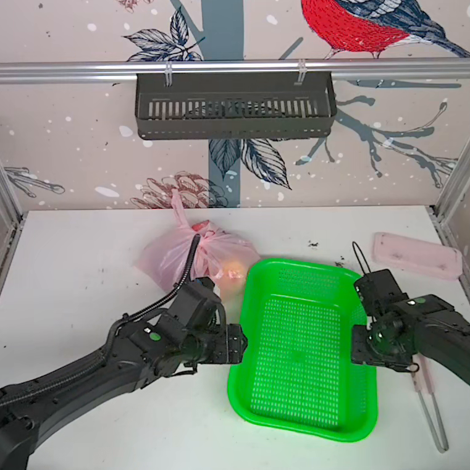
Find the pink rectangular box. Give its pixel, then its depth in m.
(427, 257), 1.106 m
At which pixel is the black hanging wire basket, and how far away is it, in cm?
(168, 105), 97.4 cm
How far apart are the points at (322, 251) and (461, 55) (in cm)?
53.3
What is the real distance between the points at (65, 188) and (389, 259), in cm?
87.9
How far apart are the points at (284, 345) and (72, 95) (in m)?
0.746
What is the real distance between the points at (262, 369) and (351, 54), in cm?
70.1
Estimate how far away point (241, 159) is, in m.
1.180
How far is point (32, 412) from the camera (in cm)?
45.6
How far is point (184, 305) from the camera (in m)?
0.651
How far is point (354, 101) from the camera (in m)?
1.053
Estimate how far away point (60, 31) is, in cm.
92.9
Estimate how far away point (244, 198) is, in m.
1.275
